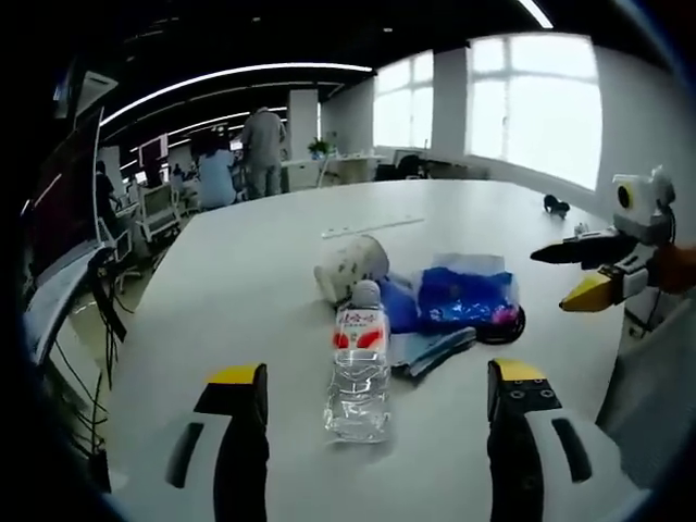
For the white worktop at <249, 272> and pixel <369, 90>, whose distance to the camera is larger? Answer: pixel <369, 90>
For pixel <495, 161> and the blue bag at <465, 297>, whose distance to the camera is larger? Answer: pixel <495, 161>
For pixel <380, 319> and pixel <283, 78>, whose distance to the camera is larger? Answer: pixel <283, 78>
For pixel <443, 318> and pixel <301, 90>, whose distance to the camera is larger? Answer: pixel <301, 90>
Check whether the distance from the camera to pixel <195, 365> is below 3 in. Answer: no
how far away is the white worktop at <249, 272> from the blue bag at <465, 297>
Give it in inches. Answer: 14.3
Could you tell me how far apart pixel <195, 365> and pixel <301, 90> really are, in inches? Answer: 242.4
